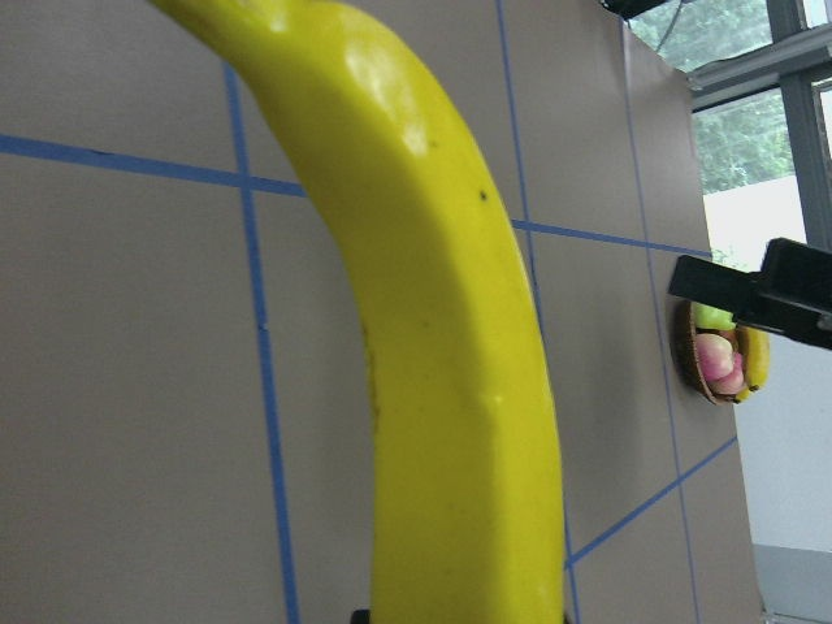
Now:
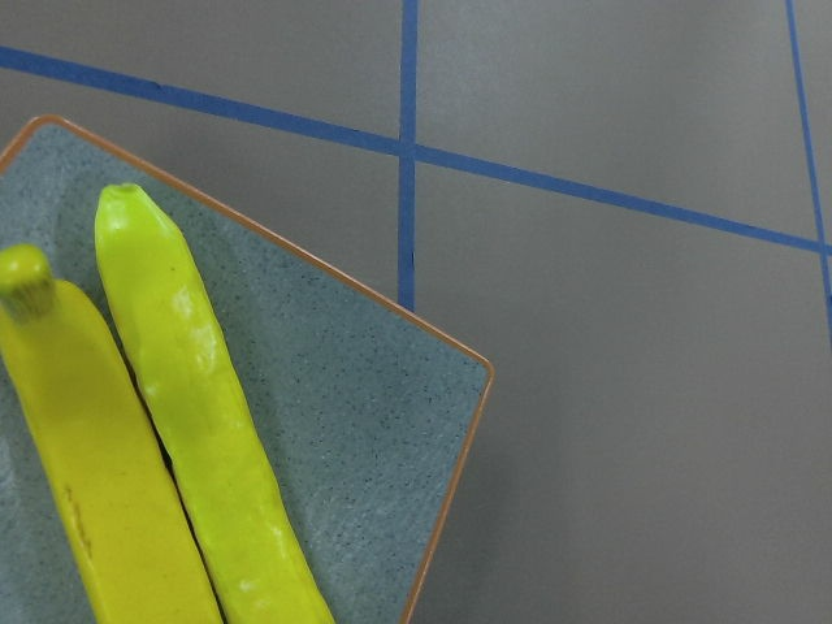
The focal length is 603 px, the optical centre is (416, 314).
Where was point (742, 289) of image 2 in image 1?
[81, 241]
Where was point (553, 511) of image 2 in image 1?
out of view
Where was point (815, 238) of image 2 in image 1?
[235, 170]
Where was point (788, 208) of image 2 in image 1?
[185, 131]
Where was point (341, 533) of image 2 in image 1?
out of view
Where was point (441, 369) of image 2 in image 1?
out of view
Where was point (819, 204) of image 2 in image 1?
[246, 127]
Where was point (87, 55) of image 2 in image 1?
out of view
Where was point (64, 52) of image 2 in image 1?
out of view
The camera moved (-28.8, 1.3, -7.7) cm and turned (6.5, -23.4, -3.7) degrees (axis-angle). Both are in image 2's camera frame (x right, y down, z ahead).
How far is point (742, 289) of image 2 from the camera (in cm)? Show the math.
In image 1: (81, 241)
Lens distortion: small
Without the rotation = (81, 241) rotated by (-6.5, 23.4, 3.7) degrees = (360, 304)
Parallax in x = 360 - 742 = -382 px
Pixels from centre = 360 - 416 = -56 px
Depth = (focal length * move right - pixels from centre * move ahead) / parallax = (603 * (-28.8) - (-56) * (-7.7)) / (-382) = (-17366.4 - 431.2) / (-382) = -17797.6 / (-382) = 46.6 cm
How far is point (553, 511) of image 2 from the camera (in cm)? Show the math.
In image 1: out of view, so can't triangulate
Depth by eye ≈ 35.7 cm
